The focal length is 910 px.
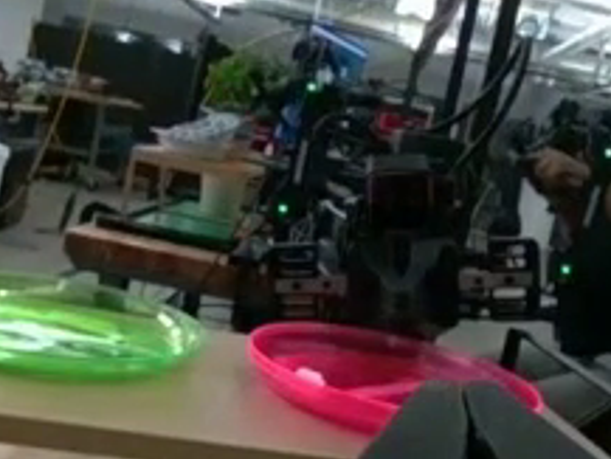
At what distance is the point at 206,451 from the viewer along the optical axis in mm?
373

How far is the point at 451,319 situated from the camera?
60.5 centimetres

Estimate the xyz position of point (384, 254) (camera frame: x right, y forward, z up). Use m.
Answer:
(0.053, 0.598, -0.017)

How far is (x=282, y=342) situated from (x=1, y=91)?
5.25 m

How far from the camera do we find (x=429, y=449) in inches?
3.23

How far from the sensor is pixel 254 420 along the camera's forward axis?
0.41m

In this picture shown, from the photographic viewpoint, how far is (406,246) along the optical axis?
60.2 cm

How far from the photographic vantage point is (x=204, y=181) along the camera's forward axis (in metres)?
2.31

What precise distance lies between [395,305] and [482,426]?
0.48 metres

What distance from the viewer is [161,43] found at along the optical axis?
5.21m

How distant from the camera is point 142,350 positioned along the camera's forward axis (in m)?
0.46

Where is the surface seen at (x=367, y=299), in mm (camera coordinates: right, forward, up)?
(41, 587, -46)

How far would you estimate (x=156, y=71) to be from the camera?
17.220ft

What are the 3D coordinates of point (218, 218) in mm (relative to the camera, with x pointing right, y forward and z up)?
(-205, 2243, 25)
